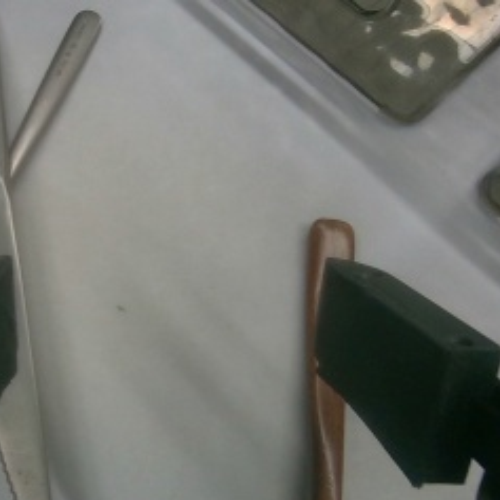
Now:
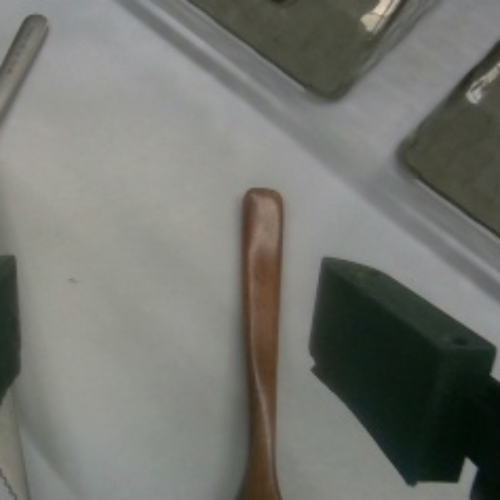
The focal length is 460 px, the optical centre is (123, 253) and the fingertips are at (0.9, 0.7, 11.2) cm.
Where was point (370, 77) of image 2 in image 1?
[451, 99]
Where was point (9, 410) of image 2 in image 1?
[37, 439]
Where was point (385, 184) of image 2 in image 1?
[464, 221]
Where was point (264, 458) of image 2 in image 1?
out of view
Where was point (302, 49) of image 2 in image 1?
[379, 65]
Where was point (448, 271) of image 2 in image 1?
out of view
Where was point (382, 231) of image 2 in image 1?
[460, 272]
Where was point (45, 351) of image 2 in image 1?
[85, 384]
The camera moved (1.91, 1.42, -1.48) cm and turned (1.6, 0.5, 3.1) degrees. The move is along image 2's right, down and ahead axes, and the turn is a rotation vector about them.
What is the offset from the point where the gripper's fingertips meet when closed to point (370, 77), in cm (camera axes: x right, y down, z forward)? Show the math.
Match in image 1: (451, 99)
Lens distortion: small
Corrected for the turn = (451, 99) rotated by (-1.6, -0.5, -3.1) degrees = (434, 97)
Parallax in x = 434 - 370 = 64 px
Pixels from centre = 434 - 123 = 311 px
Depth = (focal length * move right - pixels from centre * move ahead) / parallax = (460 * 1.91 - 311 * (-1.48)) / 64 = (878.6 - (-460.28)) / 64 = 1338.88 / 64 = 20.9 cm
Right of the camera = (x - centre x) * depth / focal length = (370 - 123) * 20.9 / 460 = 11.2 cm
Down from the camera = (y - centre y) * depth / focal length = (77 - 253) * 20.9 / 460 = -8.0 cm
Offset = (right, down, depth) - fingertips = (11.2, -8.0, 20.9) - (0.9, 0.7, 11.2) = (10.3, -8.7, 9.7) cm
Between the fingers? no
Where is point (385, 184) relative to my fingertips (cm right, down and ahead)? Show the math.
Match in image 1: (464, 221)
Lens distortion: small
Corrected for the turn = (464, 221) rotated by (-1.6, -0.5, -3.1) degrees = (455, 216)
Parallax in x = 455 - 385 = 70 px
Pixels from centre = 455 - 123 = 332 px
Depth = (focal length * move right - pixels from centre * move ahead) / parallax = (460 * 1.91 - 332 * (-1.48)) / 70 = (878.6 - (-491.36)) / 70 = 1369.96 / 70 = 19.6 cm
Right of the camera = (x - centre x) * depth / focal length = (385 - 123) * 19.6 / 460 = 11.2 cm
Down from the camera = (y - centre y) * depth / focal length = (184 - 253) * 19.6 / 460 = -2.9 cm
Offset = (right, down, depth) - fingertips = (11.2, -2.9, 19.6) - (0.9, 0.7, 11.2) = (10.3, -3.6, 8.4) cm
Between the fingers? no
